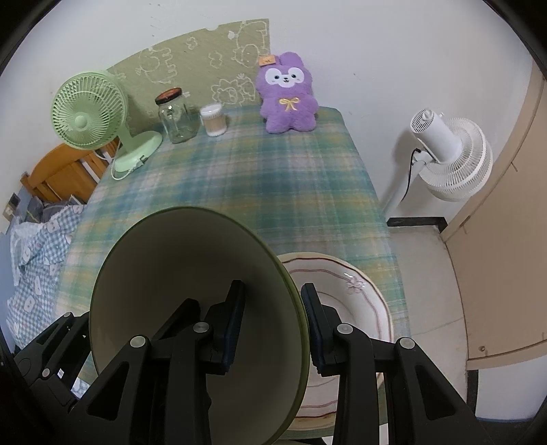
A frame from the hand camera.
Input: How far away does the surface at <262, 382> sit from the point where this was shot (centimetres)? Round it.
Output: Depth: 9 centimetres.
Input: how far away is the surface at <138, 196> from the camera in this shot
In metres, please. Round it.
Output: The camera is 0.40 metres from the surface at <138, 196>.
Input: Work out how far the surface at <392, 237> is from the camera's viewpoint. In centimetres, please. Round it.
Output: 108 centimetres, roughly.
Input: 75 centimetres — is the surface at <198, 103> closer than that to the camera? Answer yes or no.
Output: Yes.
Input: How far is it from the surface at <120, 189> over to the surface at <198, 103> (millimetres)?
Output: Roughly 333 millimetres.
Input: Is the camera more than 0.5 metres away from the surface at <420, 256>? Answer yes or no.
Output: Yes.
